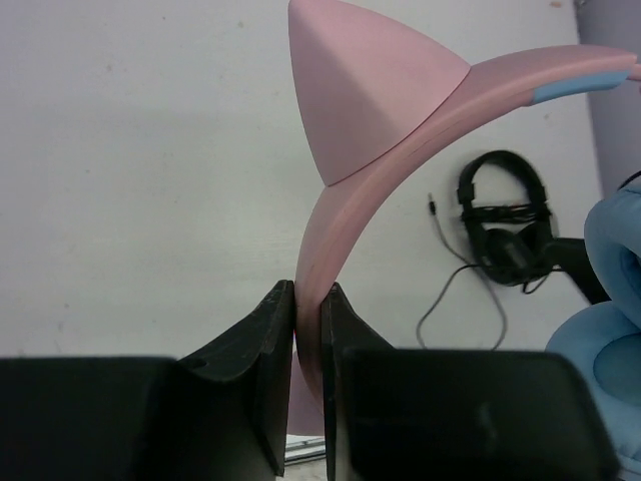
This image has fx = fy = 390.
The z-distance from the camera to pixel (83,428) is 3.1 cm.
In this image, the depth of pixel (344,102) is roughly 10.7 cm.
The range from the camera to pixel (214,283) is 47.4 cm.
From the lens, pixel (308,280) is about 11.9 cm away.
